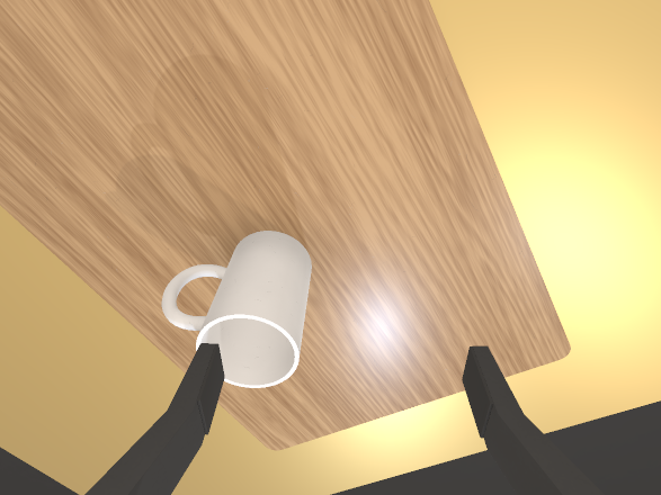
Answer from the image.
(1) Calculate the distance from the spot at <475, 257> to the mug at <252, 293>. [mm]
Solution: about 190mm
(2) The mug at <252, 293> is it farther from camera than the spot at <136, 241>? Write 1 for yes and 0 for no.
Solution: 0
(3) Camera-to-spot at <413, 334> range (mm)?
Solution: about 411mm
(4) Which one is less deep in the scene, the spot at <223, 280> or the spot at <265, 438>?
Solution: the spot at <223, 280>
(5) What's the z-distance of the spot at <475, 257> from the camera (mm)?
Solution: about 360mm
